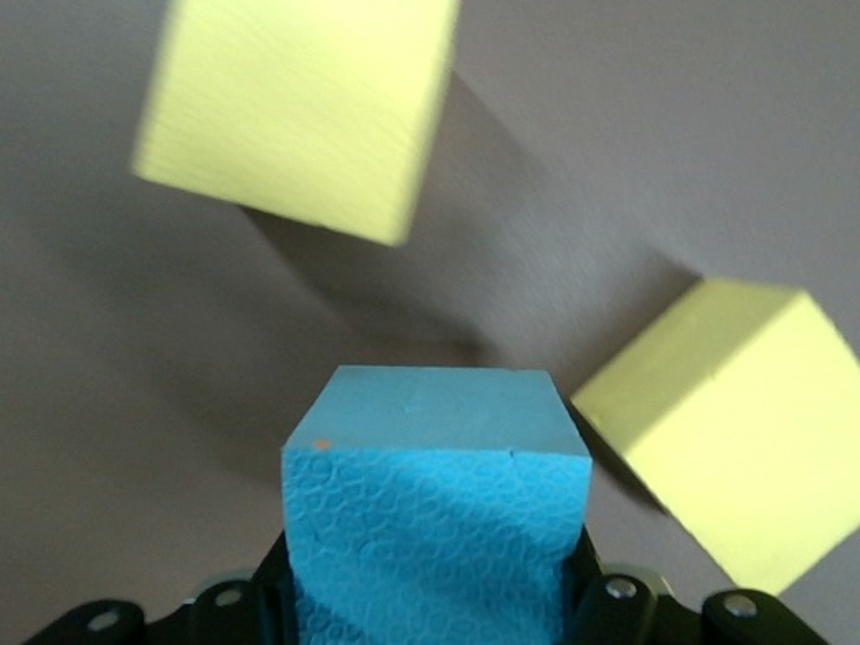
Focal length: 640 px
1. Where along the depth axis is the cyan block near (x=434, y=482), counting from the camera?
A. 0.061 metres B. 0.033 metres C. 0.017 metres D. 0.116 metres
D
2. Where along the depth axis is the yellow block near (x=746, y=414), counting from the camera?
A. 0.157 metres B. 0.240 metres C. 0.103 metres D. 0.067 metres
A
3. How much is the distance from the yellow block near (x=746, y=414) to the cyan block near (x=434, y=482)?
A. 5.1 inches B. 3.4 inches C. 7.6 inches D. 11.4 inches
B
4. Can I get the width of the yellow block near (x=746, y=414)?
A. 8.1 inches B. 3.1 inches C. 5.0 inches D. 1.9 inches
B
